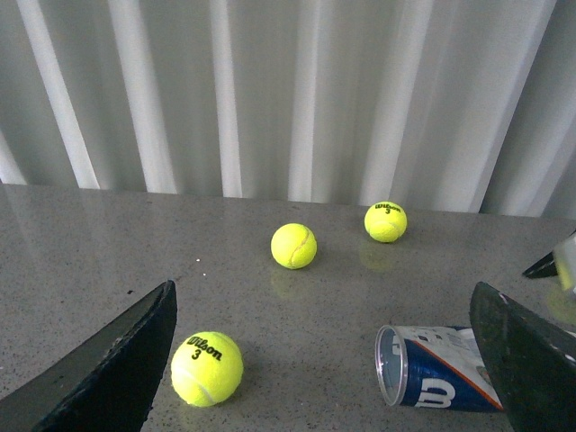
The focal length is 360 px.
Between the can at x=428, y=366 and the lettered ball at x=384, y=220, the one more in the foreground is the can.
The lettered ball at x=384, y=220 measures 0.068m across.
